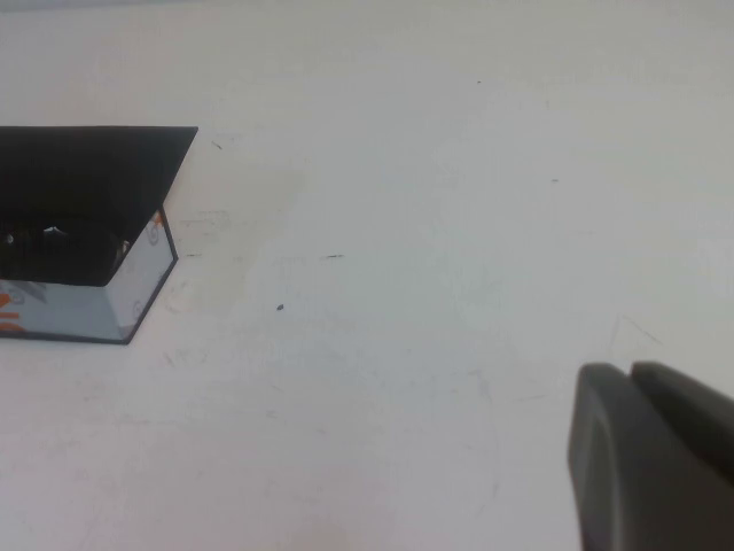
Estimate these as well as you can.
Question: whether the spot at pixel (188, 332) is farther from the viewer than the spot at pixel (664, 48)
Answer: No.

Question: Where along the depth axis is the case, counting from the camera? Tell me briefly. Not visible? Then just say "N/A".
Answer: About 13.4 in.

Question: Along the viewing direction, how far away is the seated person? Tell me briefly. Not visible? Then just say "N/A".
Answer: N/A

